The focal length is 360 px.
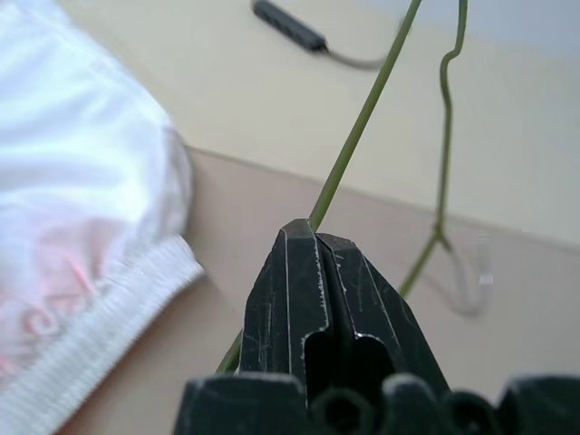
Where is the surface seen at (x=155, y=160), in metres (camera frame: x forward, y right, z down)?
(0.230, -0.083, -0.034)

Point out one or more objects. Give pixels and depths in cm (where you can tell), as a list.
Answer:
- paler hook (463, 283): 23.8 cm
- green wire (362, 117)

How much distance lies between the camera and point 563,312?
0.779 ft

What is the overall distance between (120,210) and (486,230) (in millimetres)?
262

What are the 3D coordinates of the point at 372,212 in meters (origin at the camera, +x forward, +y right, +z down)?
(0.268, 0.066, -0.001)

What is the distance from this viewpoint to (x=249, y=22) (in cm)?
45.6

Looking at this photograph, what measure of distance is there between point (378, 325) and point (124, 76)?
0.977 ft

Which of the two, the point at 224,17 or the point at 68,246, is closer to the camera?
the point at 68,246

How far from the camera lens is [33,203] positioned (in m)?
0.20

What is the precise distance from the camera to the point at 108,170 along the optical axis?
21.9 cm

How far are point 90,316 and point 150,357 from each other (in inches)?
1.38

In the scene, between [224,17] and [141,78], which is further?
[224,17]

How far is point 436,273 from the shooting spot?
9.43 inches

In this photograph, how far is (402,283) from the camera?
0.753 ft

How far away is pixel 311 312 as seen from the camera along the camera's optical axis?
62 mm

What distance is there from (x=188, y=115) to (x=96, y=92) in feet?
0.24

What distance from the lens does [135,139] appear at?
9.47 inches

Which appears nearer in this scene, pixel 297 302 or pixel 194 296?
pixel 297 302
